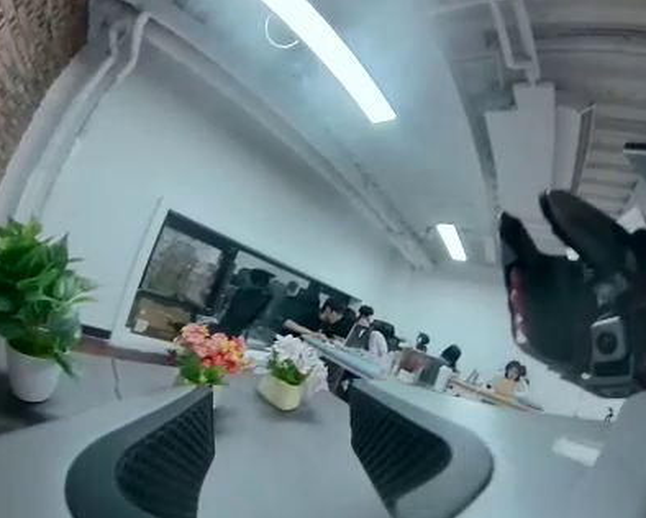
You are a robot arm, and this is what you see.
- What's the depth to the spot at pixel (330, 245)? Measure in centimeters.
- The spot at pixel (330, 245) sits about 412 cm away.
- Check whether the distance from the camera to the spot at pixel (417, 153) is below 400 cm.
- yes
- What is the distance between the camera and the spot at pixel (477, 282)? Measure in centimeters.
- Somewhere near 451 cm.
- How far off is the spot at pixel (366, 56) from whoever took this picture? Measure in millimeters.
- It's roughly 1828 mm from the lens.
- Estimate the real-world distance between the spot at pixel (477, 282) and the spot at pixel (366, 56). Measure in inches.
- About 170 in, straight-line.
